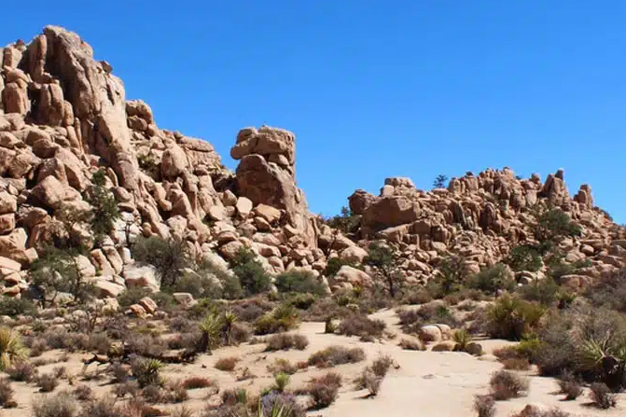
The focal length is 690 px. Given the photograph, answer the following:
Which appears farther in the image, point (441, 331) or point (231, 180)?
point (231, 180)

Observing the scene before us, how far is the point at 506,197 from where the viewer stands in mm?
72539

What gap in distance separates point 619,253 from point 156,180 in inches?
1505

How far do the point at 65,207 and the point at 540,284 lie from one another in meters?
28.4

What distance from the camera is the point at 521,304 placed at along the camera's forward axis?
26.7 m

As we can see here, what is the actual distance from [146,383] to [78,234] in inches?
1041

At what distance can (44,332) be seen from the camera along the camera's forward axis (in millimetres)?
26712

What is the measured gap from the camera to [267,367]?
2020cm

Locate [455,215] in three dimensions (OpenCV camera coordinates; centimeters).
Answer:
(1325, 62, 6555)

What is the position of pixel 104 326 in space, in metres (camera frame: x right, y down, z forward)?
(-8.17, 4.59, 26.95)

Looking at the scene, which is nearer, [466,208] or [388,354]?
[388,354]

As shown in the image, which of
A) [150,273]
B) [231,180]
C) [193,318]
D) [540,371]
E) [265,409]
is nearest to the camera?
[265,409]

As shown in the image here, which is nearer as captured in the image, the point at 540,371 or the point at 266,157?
the point at 540,371

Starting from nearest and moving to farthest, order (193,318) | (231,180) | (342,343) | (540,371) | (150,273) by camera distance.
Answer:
(540,371) < (342,343) < (193,318) < (150,273) < (231,180)

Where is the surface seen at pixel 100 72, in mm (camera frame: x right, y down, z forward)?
(-17505, -11185, 55068)

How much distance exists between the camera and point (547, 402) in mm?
15603

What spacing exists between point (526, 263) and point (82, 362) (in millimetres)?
37706

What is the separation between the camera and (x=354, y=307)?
1279 inches

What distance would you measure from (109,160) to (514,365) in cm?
3879

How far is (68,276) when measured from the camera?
36.3 metres

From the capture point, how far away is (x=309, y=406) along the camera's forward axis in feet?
51.4

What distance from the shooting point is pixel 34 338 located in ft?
82.4

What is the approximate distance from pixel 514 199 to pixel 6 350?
60.6 metres
